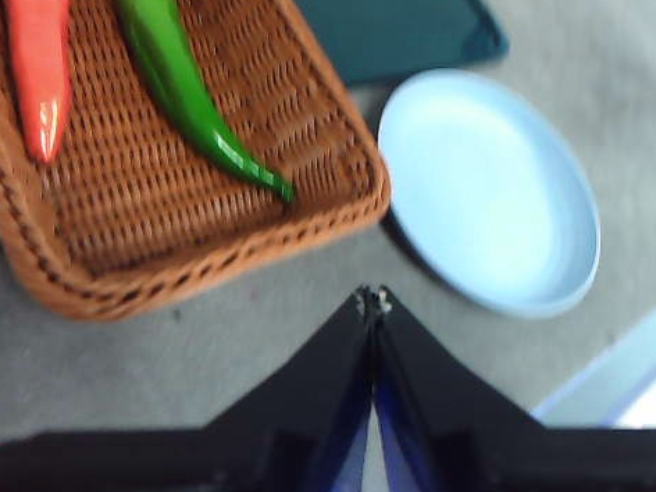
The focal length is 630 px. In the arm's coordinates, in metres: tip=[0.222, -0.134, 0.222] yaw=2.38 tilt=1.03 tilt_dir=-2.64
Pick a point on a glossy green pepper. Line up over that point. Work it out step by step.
Glossy green pepper: at (185, 82)
Spot straight below the gripper: (170, 477)
Offset right in the image ≈ -0.034 m, ignoring height (the point only appears right of the landing spot because of the viewpoint)
Offset up in the image ≈ 0.193 m
Image right, in the arm's axes = (cos(yaw), sin(yaw)) = (cos(2.38), sin(2.38)) = (-0.724, 0.690)
Image up, in the arm's axes = (-sin(yaw), cos(yaw)) = (-0.690, -0.724)
Move = offset right * image right + offset up * image up = -0.034 * (-0.724, 0.690) + 0.193 * (-0.690, -0.724) = (-0.109, -0.163) m
Goal = tip + move = (0.222, -0.134) + (-0.109, -0.163) = (0.113, -0.297) m
Distance to move = sqrt((-0.109)^2 + (-0.163)^2) = 0.196 m
Lined up already (within 0.02 m)? 0.196 >= 0.02, so no
